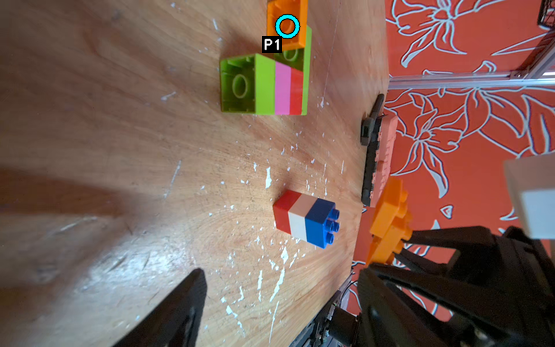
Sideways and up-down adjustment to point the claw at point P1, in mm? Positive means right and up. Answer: (+5, +112)
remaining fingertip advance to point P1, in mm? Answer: 116
